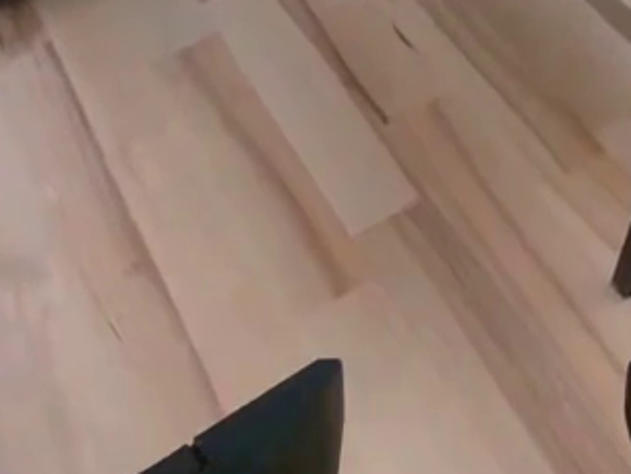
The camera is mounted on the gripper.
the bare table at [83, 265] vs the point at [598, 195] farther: The bare table at [83, 265].
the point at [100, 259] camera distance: 38 centimeters.
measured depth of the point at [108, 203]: 39 centimeters.
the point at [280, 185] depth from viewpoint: 37 centimeters.
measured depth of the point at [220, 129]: 40 centimeters.
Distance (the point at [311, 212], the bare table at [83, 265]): 12 centimeters.
